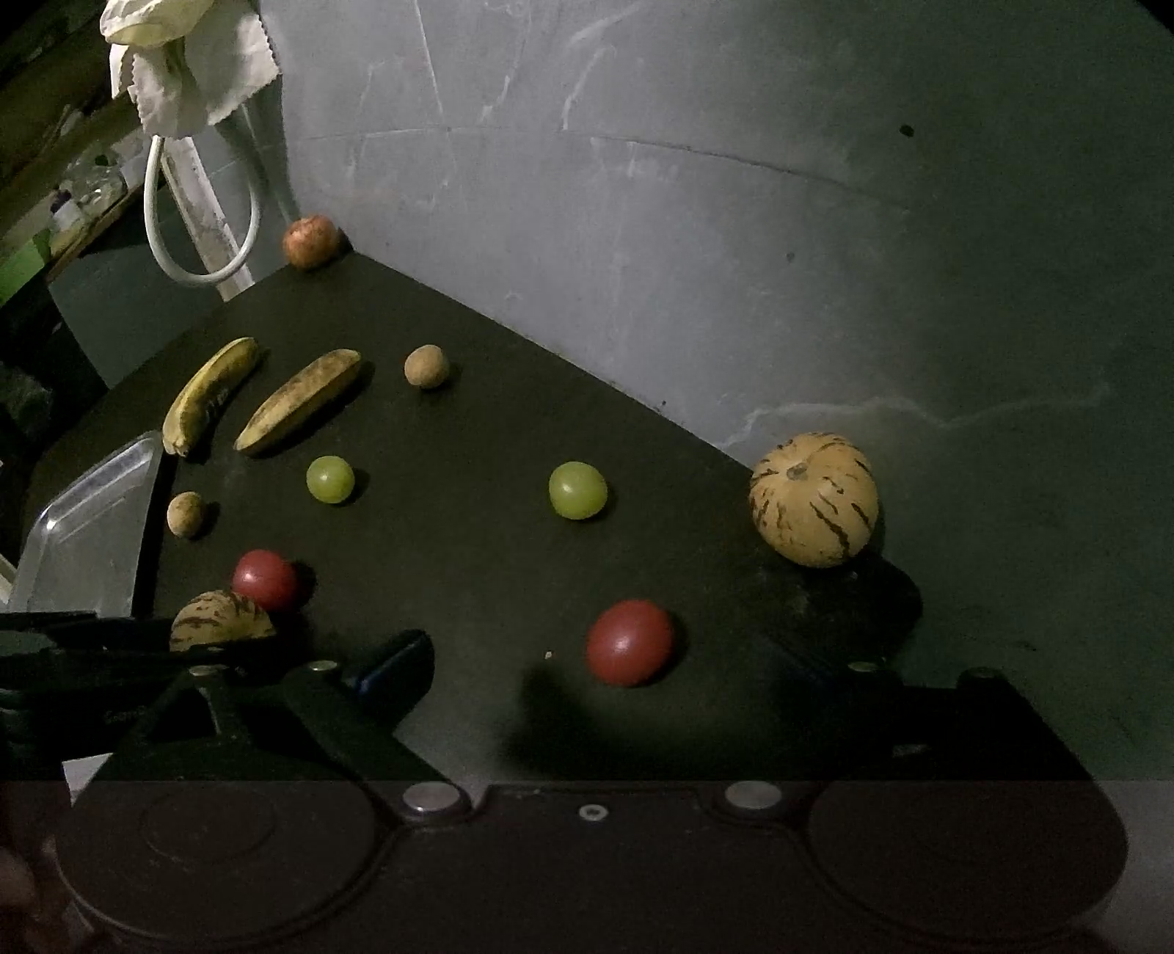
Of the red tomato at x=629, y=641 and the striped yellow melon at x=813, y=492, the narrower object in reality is the red tomato.
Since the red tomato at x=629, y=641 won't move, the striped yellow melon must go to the left in the image to meet it.
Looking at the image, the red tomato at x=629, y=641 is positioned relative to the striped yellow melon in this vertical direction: down.
